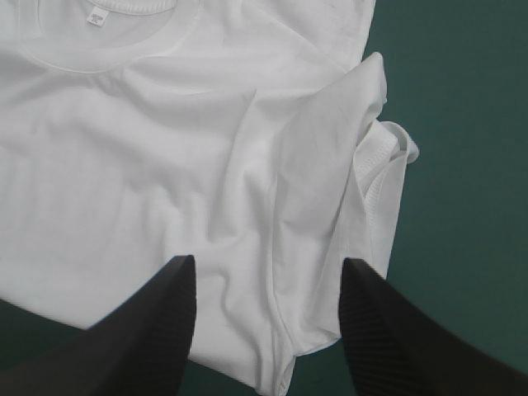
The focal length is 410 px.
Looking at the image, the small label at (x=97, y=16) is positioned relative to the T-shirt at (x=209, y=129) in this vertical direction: up.
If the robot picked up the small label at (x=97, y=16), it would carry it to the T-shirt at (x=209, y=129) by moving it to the right in the frame.
